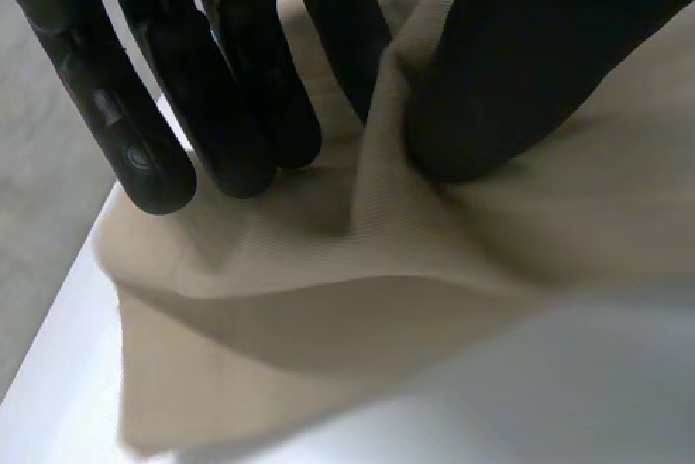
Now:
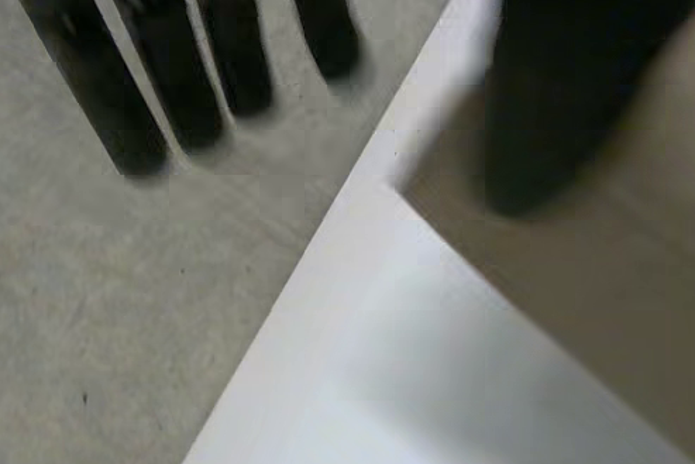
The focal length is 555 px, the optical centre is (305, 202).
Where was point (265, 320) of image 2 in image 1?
[24, 361]
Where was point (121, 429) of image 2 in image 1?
out of view
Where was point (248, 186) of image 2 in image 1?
out of view
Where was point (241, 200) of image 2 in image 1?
out of view
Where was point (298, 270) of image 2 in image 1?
[58, 299]
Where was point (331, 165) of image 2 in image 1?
[89, 186]
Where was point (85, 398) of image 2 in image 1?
out of view
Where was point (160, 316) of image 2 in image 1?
out of view
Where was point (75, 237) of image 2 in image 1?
out of view
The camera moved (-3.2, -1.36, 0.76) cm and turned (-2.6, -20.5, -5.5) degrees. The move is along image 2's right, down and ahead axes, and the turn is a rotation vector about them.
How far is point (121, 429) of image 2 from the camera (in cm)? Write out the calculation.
In image 1: out of view, so can't triangulate
Estimated depth ≈ 46.3 cm
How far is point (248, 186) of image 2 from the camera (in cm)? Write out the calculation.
In image 1: out of view, so can't triangulate
Estimated depth ≈ 52.0 cm
